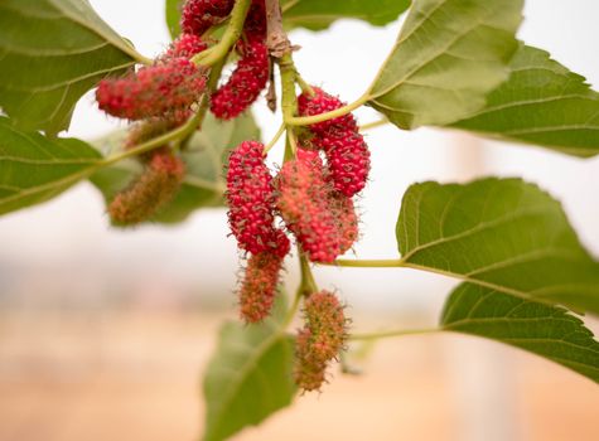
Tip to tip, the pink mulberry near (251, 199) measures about 0.023 metres.
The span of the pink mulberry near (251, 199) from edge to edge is 0.009 metres.
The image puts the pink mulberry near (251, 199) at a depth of 0.192 metres.
